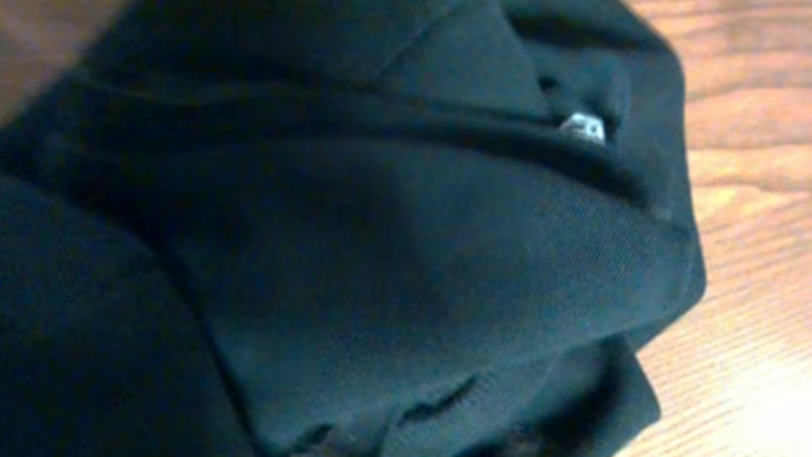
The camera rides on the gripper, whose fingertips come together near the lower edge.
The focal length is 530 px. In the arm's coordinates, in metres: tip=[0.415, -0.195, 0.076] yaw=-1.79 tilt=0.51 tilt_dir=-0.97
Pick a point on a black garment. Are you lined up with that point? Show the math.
Black garment: at (292, 285)
Spot straight below the gripper: (375, 397)
Offset right in the image ≈ -0.017 m
Offset up in the image ≈ 0.026 m
Image right, in the arm's axes = (cos(yaw), sin(yaw)) = (cos(-1.79), sin(-1.79)) = (-0.217, -0.976)
Image up, in the arm's axes = (-sin(yaw), cos(yaw)) = (0.976, -0.217)
Move = offset right · image right + offset up · image up = -0.017 · (-0.217, -0.976) + 0.026 · (0.976, -0.217) = (0.029, 0.011) m
Target = tip + move = (0.415, -0.195) + (0.029, 0.011) = (0.444, -0.184) m
Distance to move = √(0.029² + 0.011²) = 0.031 m
Lined up (within 0.02 m)? 0.031 ≥ 0.02, so no
